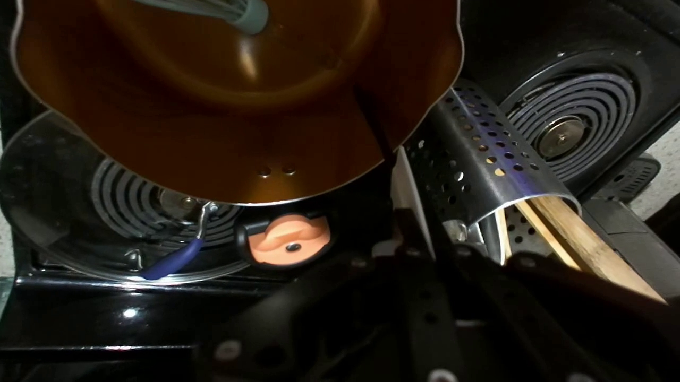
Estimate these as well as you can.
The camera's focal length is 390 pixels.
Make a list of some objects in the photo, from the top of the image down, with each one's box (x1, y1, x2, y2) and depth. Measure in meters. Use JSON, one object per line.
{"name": "copper frying pan", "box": [12, 0, 462, 204], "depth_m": 0.352}
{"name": "coil stove burner", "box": [508, 73, 636, 181], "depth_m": 0.493}
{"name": "perforated metal utensil holder", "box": [407, 79, 581, 227], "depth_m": 0.336}
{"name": "coil stove burner", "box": [91, 159, 241, 249], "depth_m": 0.433}
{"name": "wooden utensil", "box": [517, 197, 665, 303], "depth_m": 0.320}

